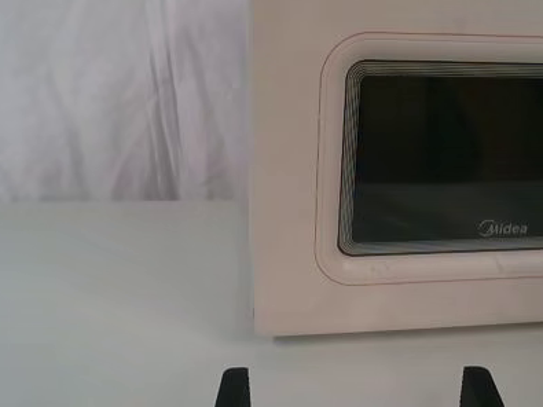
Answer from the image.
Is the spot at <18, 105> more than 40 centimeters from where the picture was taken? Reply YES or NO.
YES.
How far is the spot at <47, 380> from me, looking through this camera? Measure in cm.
Measured from the camera, the spot at <47, 380> is 36.8 centimeters away.
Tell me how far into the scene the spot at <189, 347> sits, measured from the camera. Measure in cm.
The spot at <189, 347> is at a depth of 39.5 centimeters.
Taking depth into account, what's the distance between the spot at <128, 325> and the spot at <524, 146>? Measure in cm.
The actual distance between the spot at <128, 325> and the spot at <524, 146> is close to 30.9 centimeters.
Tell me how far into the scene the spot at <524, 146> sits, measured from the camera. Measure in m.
Along the camera's viewing axis, the spot at <524, 146> is 0.333 meters out.
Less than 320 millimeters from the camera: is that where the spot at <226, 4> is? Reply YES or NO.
NO.
